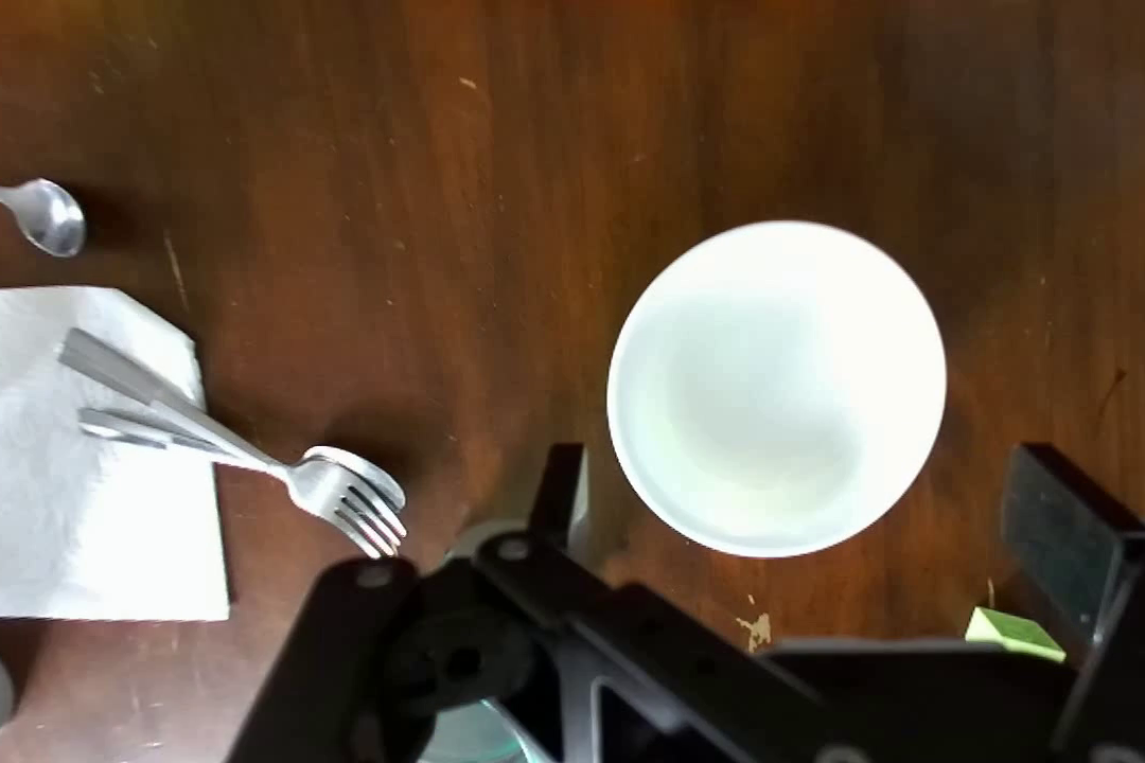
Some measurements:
### Looking at the white plate @ <776, 367>, how wide is it, in inches?
I'd put it at 5 inches.

